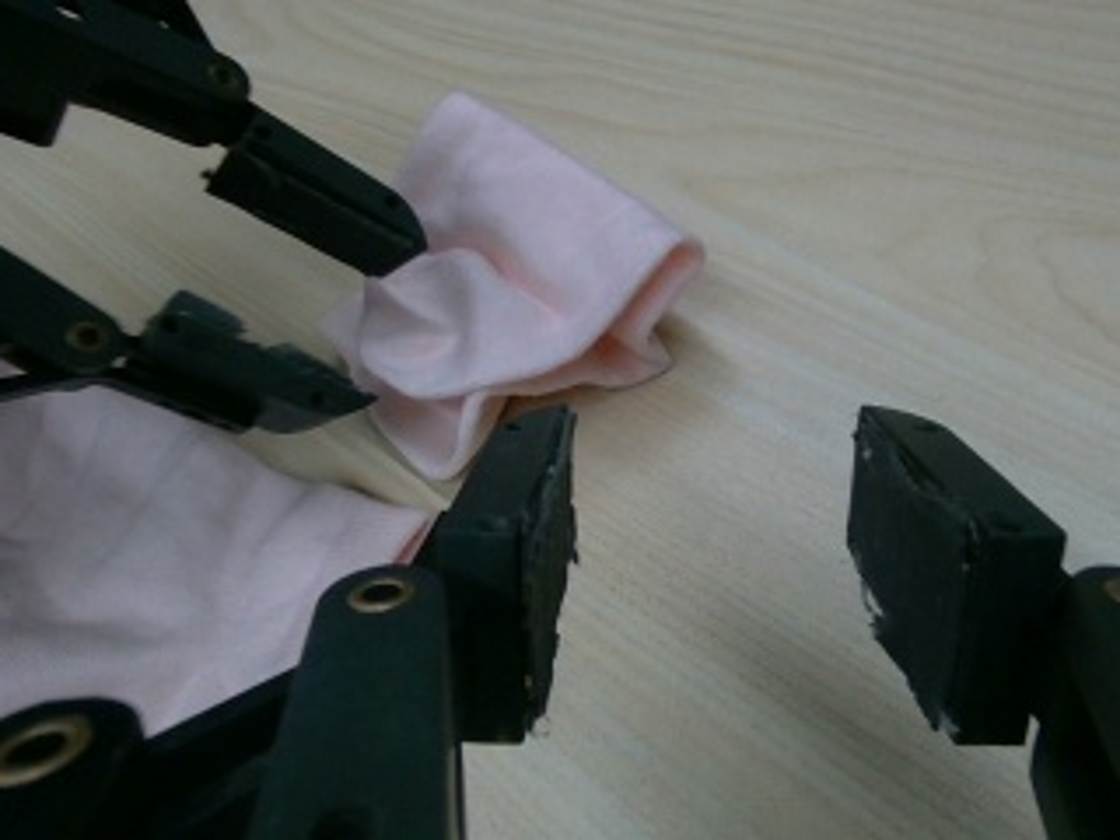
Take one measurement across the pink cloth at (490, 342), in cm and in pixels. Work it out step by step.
Real span ≈ 7.6 cm
Edges: (419, 467), (588, 172)
Span in pixels = √((588 − 419)² + (467 − 172)²) = 340 px
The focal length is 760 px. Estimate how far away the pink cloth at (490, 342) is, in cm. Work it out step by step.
Distance = focal length × real span ÷ span in pixels = 760 × 7.6 ÷ 340 = 17.0 cm
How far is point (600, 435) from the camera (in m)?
0.17
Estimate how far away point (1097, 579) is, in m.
0.07
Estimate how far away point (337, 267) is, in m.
0.22
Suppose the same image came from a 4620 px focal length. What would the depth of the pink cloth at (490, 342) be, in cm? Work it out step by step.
Distance = focal length × real span ÷ span in pixels = 4620 × 7.6 ÷ 340 = 103.3 cm
